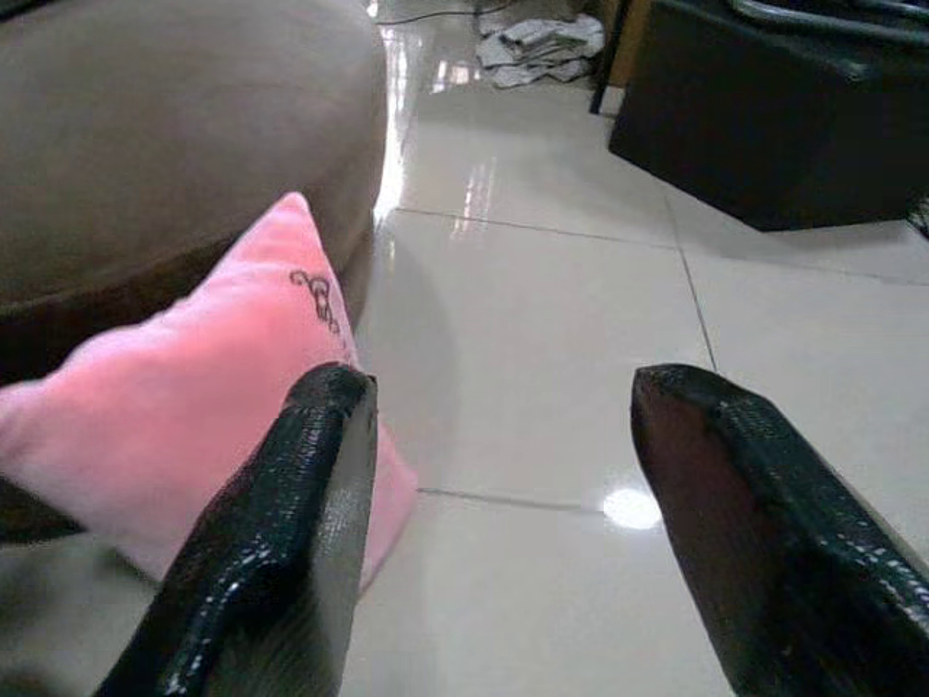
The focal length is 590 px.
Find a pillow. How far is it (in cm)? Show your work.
Location: (189, 405)
Edges: (51, 504), (342, 306)
Apparent span = sqrt((342 - 51)^2 + (504 - 306)^2) = 352 px
Real span ≈ 23.2 cm
Depth = focal length * real span / apparent span = 590 * 23.2 / 352 = 38.9 cm
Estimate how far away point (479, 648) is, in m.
0.587
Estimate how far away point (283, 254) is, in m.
0.427
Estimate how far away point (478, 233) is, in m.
1.003
